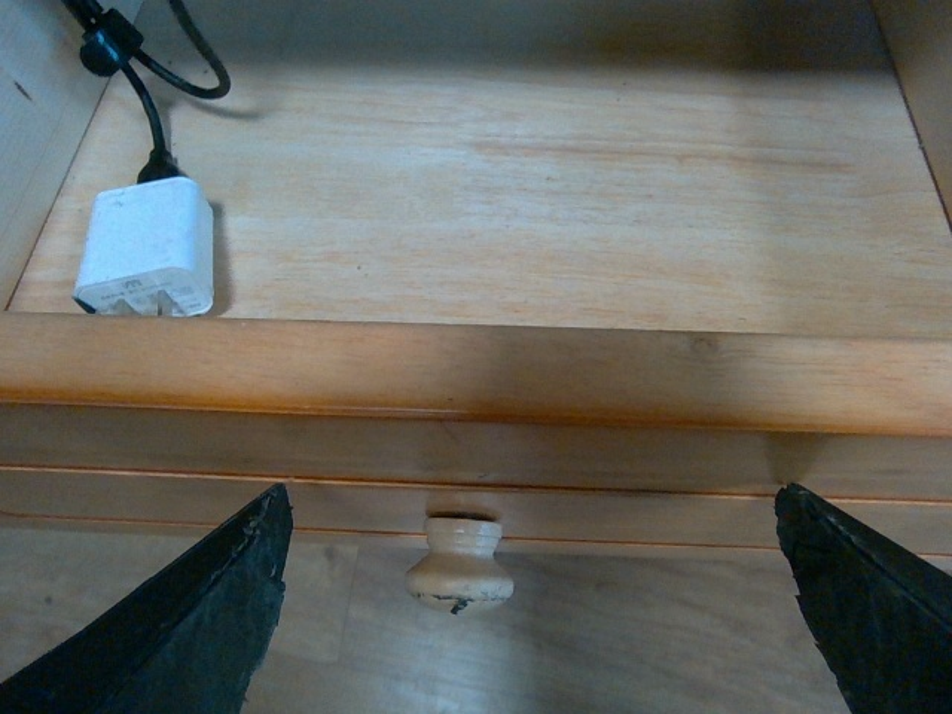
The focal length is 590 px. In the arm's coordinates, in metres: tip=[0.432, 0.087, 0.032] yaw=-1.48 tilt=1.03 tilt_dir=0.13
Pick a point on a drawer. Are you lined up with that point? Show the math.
Drawer: at (476, 374)
Spot straight below the gripper: (523, 496)
Error right in the image ≈ -0.007 m
Error up in the image ≈ 0.009 m
Image right, in the arm's axes = (cos(yaw), sin(yaw)) = (cos(-1.48), sin(-1.48)) = (0.091, -0.996)
Image up, in the arm's axes = (-sin(yaw), cos(yaw)) = (0.996, 0.091)
Move = error right · image right + error up · image up = -0.007 · (0.091, -0.996) + 0.009 · (0.996, 0.091) = (0.008, 0.008) m
Target = tip + move = (0.432, 0.087) + (0.008, 0.008) = (0.440, 0.095) m
Length of the move = √(0.008² + 0.008²) = 0.011 m
Lined up (within 0.02 m)? 0.011 < 0.02, so yes
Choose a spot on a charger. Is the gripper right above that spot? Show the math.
Charger: at (146, 247)
Spot straight below the gripper: (523, 496)
Error right in the image ≈ -0.113 m
Error up in the image ≈ 0.090 m
Image right, in the arm's axes = (cos(yaw), sin(yaw)) = (cos(-1.48), sin(-1.48)) = (0.091, -0.996)
Image up, in the arm's axes = (-sin(yaw), cos(yaw)) = (0.996, 0.091)
Move = error right · image right + error up · image up = -0.113 · (0.091, -0.996) + 0.090 · (0.996, 0.091) = (0.079, 0.121) m
Target = tip + move = (0.432, 0.087) + (0.079, 0.121) = (0.511, 0.208) m
Length of the move = √(0.079² + 0.121²) = 0.145 m
Lined up (within 0.02 m)? 0.145 ≥ 0.02, so no
